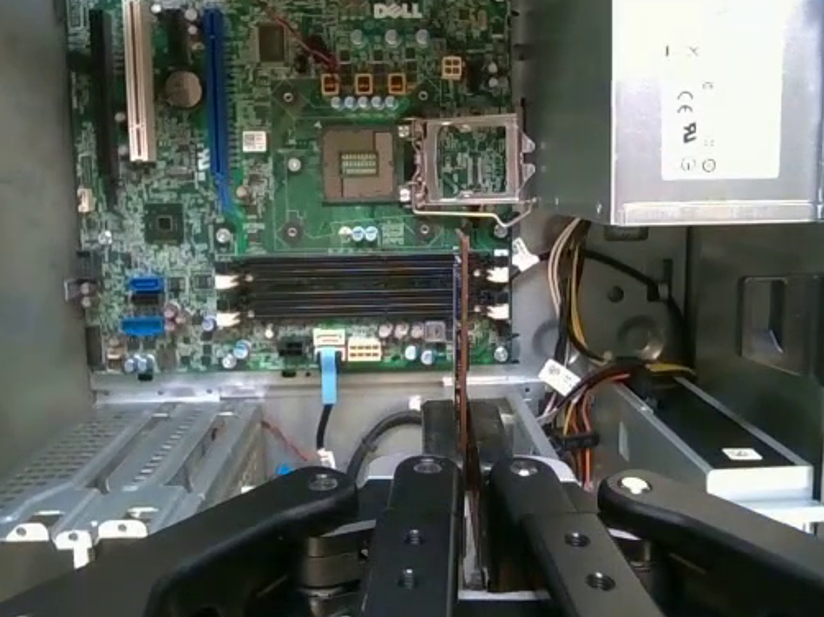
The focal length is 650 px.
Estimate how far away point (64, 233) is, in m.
0.355
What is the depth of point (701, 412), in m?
0.300
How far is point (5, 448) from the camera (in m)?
0.294
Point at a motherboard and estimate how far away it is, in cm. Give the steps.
Position in the image: (294, 132)
Opposite edges: (75, 157), (524, 150)
Span in pixels = √((524 - 75)² + (157 - 150)²) = 449 px
True span ≈ 24.8 cm
Distance = focal length × true span / span in pixels = 650 × 24.8 / 449 = 35.9 cm
